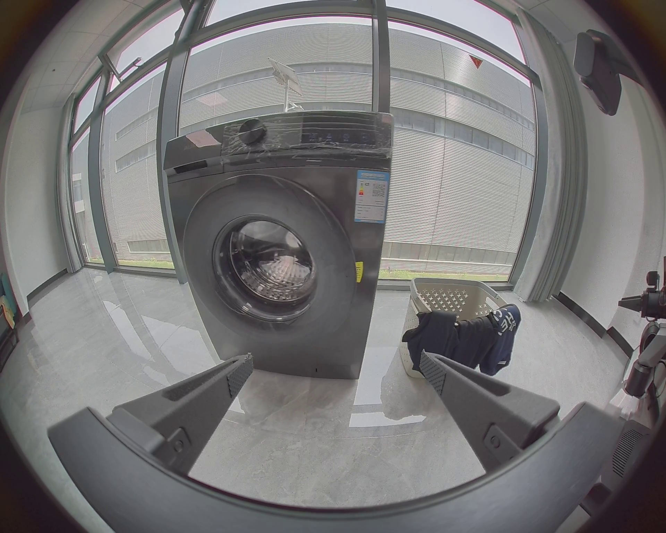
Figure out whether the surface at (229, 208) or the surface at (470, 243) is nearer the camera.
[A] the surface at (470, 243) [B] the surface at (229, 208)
B
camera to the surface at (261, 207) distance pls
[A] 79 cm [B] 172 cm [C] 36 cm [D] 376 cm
C
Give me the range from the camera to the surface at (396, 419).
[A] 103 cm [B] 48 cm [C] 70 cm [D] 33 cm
B
